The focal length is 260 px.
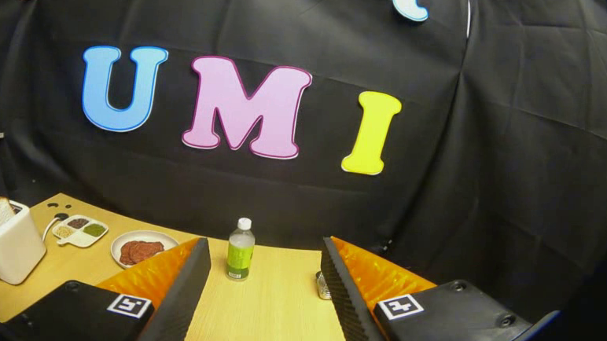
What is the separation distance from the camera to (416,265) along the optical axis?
955mm

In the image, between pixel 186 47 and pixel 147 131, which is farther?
pixel 147 131

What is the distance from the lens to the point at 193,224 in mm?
814

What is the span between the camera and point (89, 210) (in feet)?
2.226

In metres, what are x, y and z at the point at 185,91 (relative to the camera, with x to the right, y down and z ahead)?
(-0.346, -0.260, 0.665)

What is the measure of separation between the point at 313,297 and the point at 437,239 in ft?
1.934

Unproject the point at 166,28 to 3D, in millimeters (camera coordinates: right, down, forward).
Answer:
(-410, -485, 585)

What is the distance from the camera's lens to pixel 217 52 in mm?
643

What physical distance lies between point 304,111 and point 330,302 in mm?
615

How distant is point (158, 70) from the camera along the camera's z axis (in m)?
0.626

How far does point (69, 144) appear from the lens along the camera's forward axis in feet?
2.132

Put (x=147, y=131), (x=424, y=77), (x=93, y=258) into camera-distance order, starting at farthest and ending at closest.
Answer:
(x=424, y=77), (x=147, y=131), (x=93, y=258)

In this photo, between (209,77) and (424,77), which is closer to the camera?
(209,77)

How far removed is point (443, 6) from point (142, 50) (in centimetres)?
111.1

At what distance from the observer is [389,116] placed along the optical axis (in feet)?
2.629

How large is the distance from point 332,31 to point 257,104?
0.355m

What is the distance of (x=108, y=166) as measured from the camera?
0.703 metres

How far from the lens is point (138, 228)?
2.274 feet

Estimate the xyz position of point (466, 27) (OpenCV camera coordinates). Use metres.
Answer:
(0.700, -0.624, 0.733)

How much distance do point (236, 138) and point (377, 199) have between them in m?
0.541

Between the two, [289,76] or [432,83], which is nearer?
[289,76]

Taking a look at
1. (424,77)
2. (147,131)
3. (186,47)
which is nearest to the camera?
(186,47)

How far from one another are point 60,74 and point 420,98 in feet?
4.317
